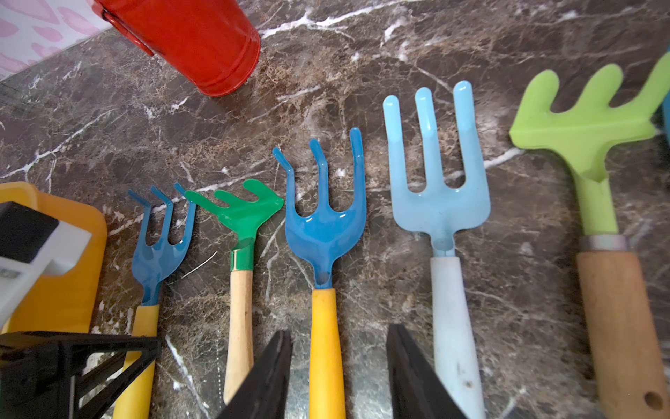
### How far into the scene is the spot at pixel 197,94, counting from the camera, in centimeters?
Its depth is about 27.9 cm.

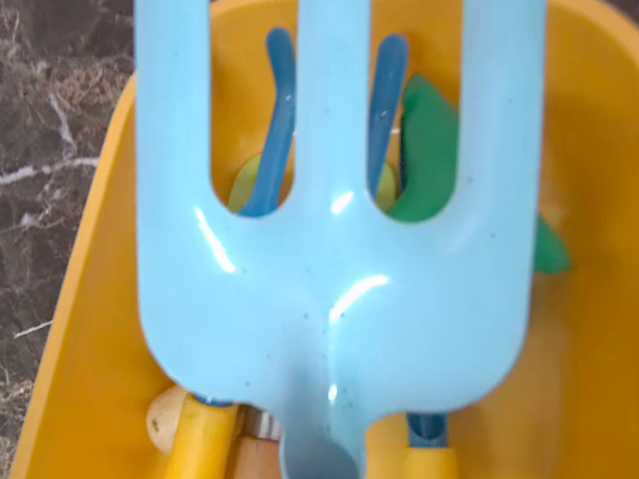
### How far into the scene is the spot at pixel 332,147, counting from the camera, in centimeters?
Its depth is about 8.8 cm.

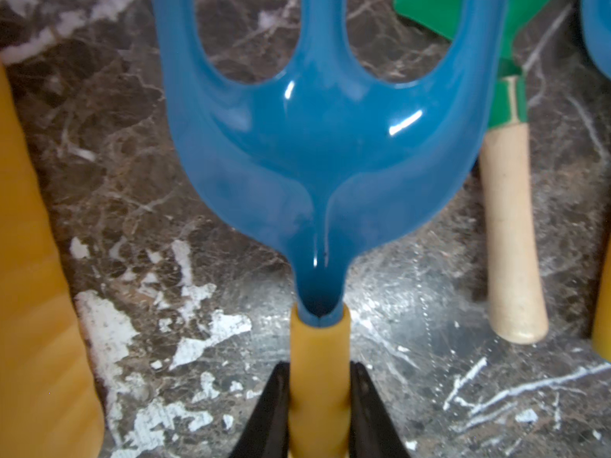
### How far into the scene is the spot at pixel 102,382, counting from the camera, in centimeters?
Its depth is about 14.3 cm.

